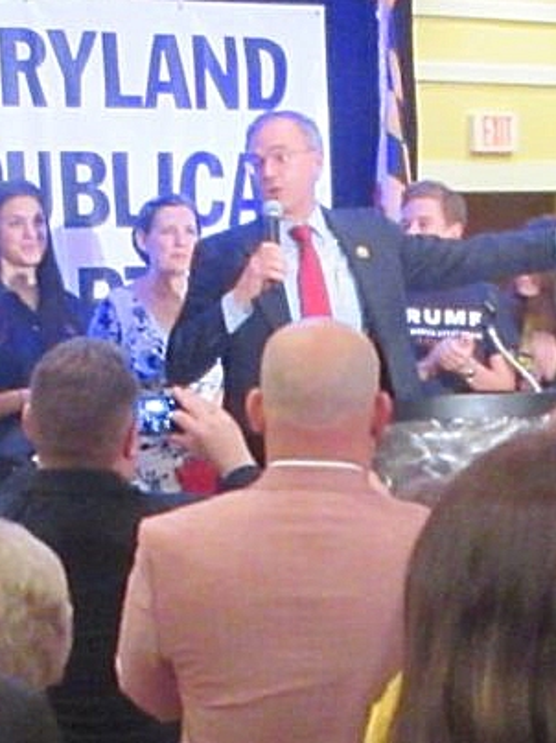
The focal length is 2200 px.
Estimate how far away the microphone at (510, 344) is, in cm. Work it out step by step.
Edge pixels: (498, 293), (530, 392)
Physical size across the view ~ 25.3 cm
Apparent size = sqrt((530 - 498)**2 + (392 - 293)**2) = 104 px
Distance = focal length * physical size / apparent size = 2200 * 25.3 / 104 = 535.2 cm
